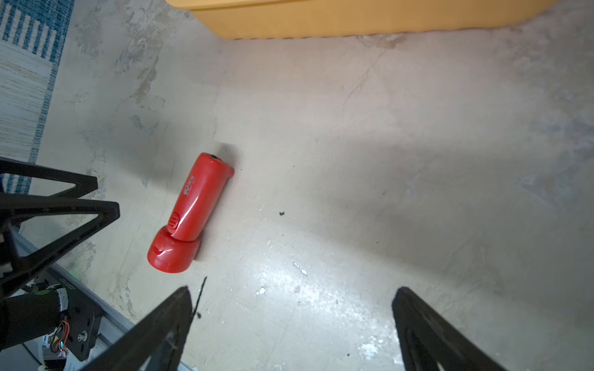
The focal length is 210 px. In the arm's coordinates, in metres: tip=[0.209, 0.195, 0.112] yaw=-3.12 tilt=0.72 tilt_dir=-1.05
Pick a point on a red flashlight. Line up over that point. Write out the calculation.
Red flashlight: pixel (176, 242)
Spot straight below the gripper: (338, 262)
Gap right in the picture ≈ -0.160 m
Gap up in the picture ≈ 0.011 m
Picture right, in the arm's axes = (cos(yaw), sin(yaw)) = (cos(-3.12), sin(-3.12)) = (-1.000, -0.022)
Picture up, in the arm's axes = (-sin(yaw), cos(yaw)) = (0.022, -1.000)
Move = gap right × picture right + gap up × picture up = -0.160 × (-1.000, -0.022) + 0.011 × (0.022, -1.000) = (0.160, -0.007) m
New position = tip + move = (0.209, 0.195) + (0.160, -0.007) = (0.369, 0.188) m
Distance to move = √(0.160² + (-0.007)²) = 0.160 m
Lined up before the move (within 0.02 m)? 0.160 ≥ 0.02, so no
